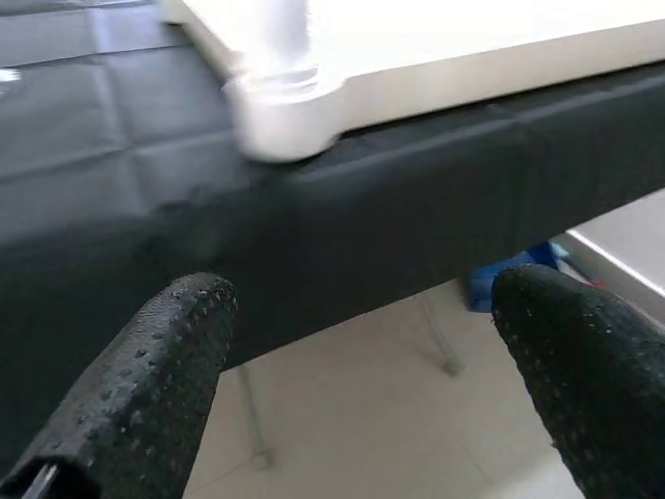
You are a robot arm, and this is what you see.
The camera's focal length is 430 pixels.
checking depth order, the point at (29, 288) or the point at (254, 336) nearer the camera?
The point at (29, 288)

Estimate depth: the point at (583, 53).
12.4 inches

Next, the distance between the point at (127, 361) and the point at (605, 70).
15.7 inches

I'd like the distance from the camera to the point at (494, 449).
32.6 inches

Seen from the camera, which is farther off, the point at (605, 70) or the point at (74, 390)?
The point at (605, 70)

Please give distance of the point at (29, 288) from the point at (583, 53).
15.2 inches

